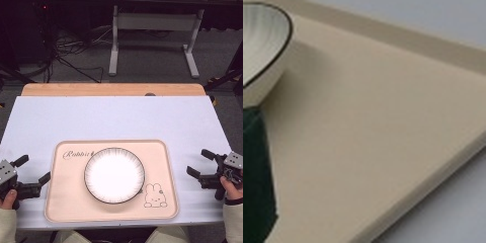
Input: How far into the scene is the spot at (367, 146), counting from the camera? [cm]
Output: 22.2 cm
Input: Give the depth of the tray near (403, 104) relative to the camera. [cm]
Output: 24.4 cm
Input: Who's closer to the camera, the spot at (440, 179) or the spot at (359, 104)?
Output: the spot at (440, 179)
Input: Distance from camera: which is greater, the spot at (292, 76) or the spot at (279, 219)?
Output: the spot at (292, 76)
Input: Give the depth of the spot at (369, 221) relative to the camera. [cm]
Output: 16.8 cm
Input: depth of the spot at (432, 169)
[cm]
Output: 18.2 cm
